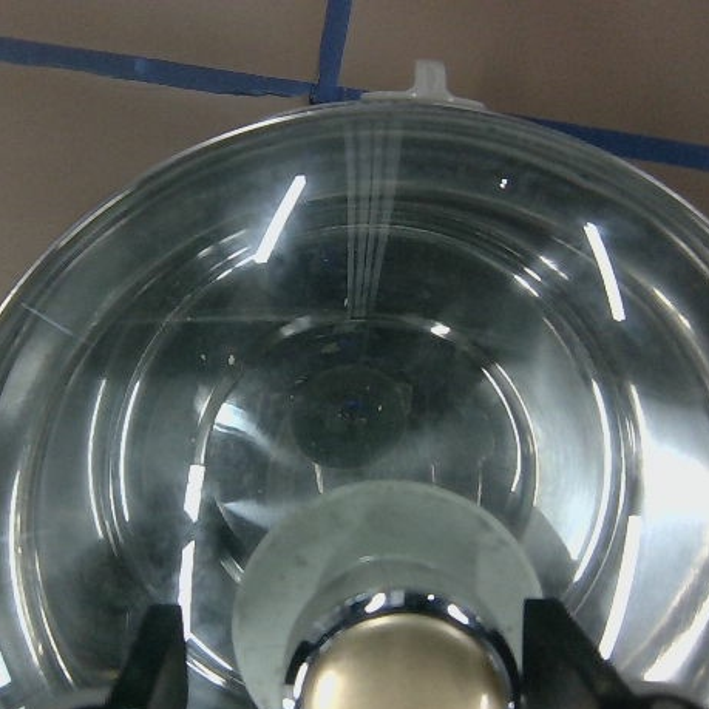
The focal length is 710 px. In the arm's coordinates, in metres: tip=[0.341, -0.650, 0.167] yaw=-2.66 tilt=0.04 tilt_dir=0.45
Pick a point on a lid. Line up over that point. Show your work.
Lid: at (595, 340)
Where the gripper would land: (352, 634)
Gap right in the image ~ 0.079 m
Gap up in the image ~ 0.060 m
Image right, in the arm's axes = (cos(yaw), sin(yaw)) = (cos(-2.66), sin(-2.66)) = (-0.886, -0.463)
Image up, in the arm's axes = (-sin(yaw), cos(yaw)) = (0.463, -0.886)
Move = gap right * image right + gap up * image up = 0.079 * (-0.886, -0.463) + 0.060 * (0.463, -0.886) = (-0.042, -0.090) m
New position = tip + move = (0.341, -0.650) + (-0.042, -0.090) = (0.299, -0.740) m
Distance to move = sqrt((-0.042)**2 + (-0.090)**2) = 0.099 m
Lined up before moving (within 0.02 m)? 0.099 >= 0.02, so no
